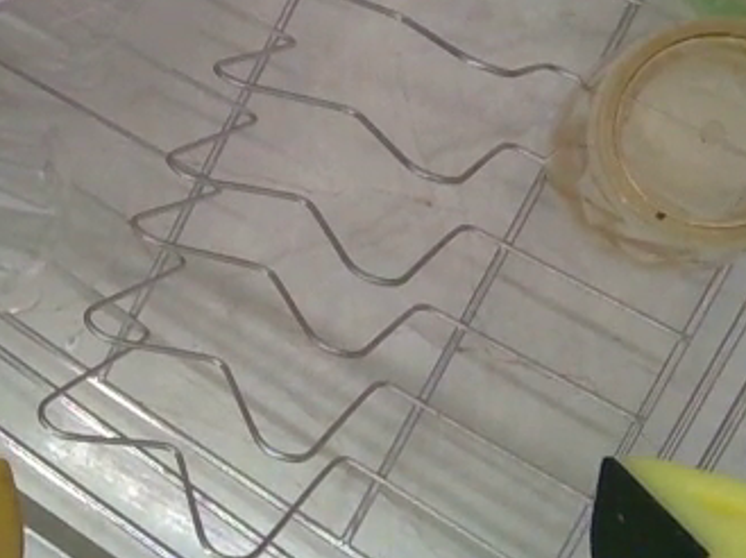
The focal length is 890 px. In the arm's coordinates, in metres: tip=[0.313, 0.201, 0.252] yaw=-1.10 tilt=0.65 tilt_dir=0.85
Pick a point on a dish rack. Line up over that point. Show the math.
Dish rack: at (332, 402)
Going straight down, the gripper lands at: (484, 355)
Gap right in the image ≈ -0.057 m
Gap up in the image ≈ -0.018 m
Image right, in the arm's axes = (cos(yaw), sin(yaw)) = (cos(-1.10), sin(-1.10)) = (0.454, -0.891)
Image up, in the arm's axes = (-sin(yaw), cos(yaw)) = (0.891, 0.454)
Move = gap right · image right + gap up · image up = -0.057 · (0.454, -0.891) + (-0.018) · (0.891, 0.454) = (-0.042, 0.043) m
New position = tip + move = (0.313, 0.201) + (-0.042, 0.043) = (0.271, 0.244) m
Distance to move = √((-0.042)² + 0.043²) = 0.060 m
Lined up already (within 0.02 m)? 0.060 ≥ 0.02, so no
